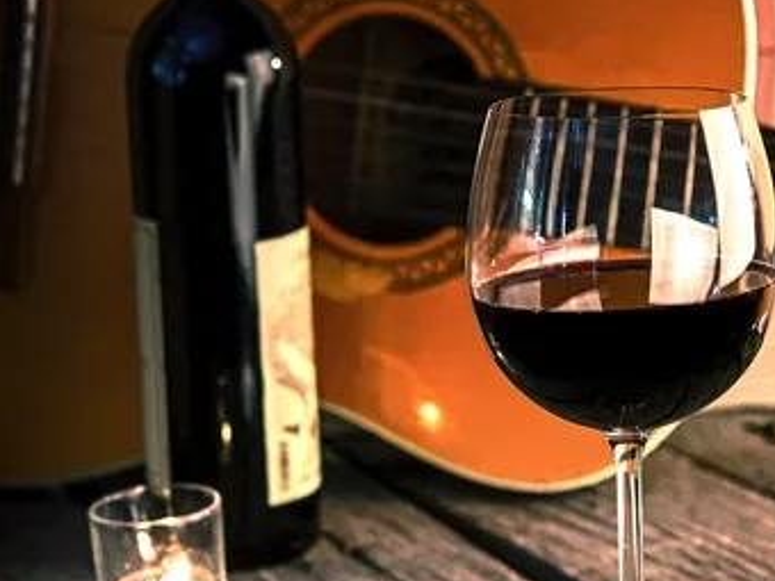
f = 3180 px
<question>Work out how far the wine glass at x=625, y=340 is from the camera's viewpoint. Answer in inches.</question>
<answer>37.7</answer>
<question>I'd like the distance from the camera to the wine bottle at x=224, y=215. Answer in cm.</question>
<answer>117.4</answer>
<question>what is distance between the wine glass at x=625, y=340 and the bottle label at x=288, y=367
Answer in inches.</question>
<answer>10.1</answer>
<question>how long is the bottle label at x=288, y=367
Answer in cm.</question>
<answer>9.8</answer>
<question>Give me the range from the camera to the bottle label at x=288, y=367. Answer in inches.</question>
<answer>46.9</answer>
